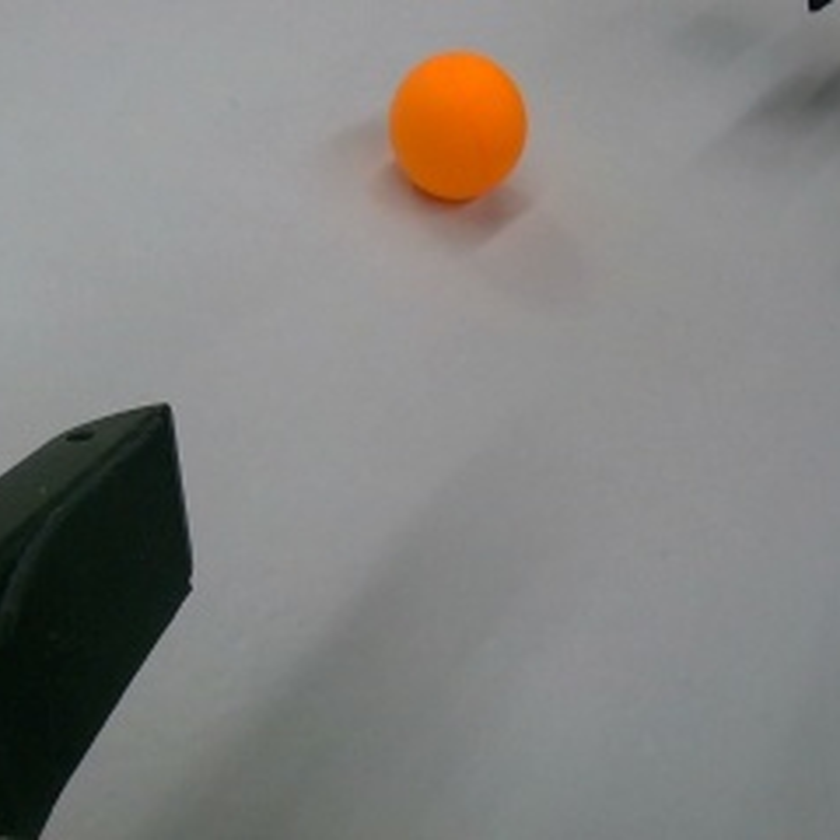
Operator: Would you mind estimating how wide the ball is, in centimetres?
Robot: It measures about 3.9cm.
